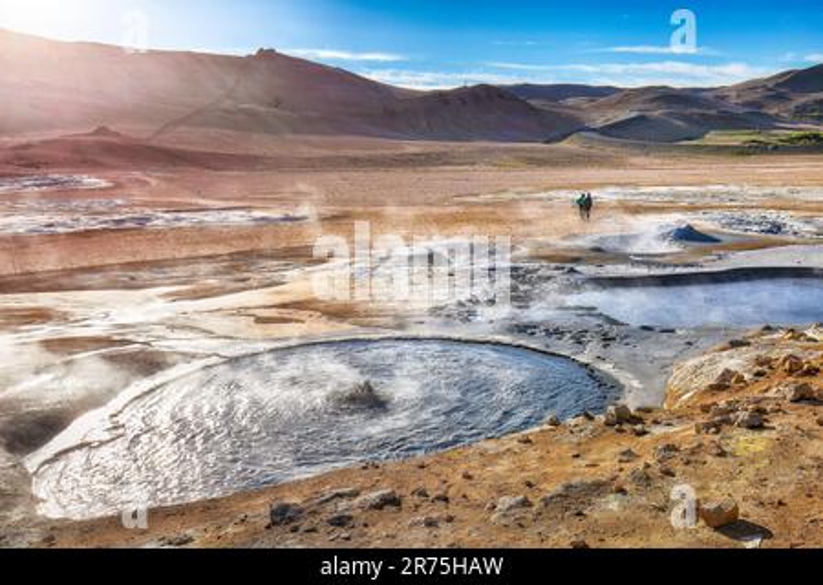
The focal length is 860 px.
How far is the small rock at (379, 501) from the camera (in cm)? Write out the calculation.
Endpoints: (358, 503), (401, 496)
True size ≈ 33.7 cm
Size in the image = √((401 − 358)² + (503 − 496)²) = 44 px
Depth = focal length × true size / size in the image = 860 × 33.7 / 44 = 658.7 cm
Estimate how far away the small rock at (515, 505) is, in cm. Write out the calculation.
Endpoints: (494, 509), (530, 501)
True size ≈ 27.0 cm
Size in the image = √((530 − 494)² + (509 − 501)²) = 37 px
Depth = focal length × true size / size in the image = 860 × 27.0 / 37 = 627.6 cm
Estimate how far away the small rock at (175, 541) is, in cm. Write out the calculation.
Endpoints: (160, 544), (195, 540)
True size ≈ 24.9 cm
Size in the image = √((195 − 160)² + (544 − 540)²) = 35 px
Depth = focal length × true size / size in the image = 860 × 24.9 / 35 = 611.8 cm
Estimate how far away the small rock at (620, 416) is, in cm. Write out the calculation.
Endpoints: (604, 414), (633, 414)
True size ≈ 28.3 cm
Size in the image = 633 − 604 = 29 px
Depth = focal length × true size / size in the image = 860 × 28.3 / 29 = 839.2 cm
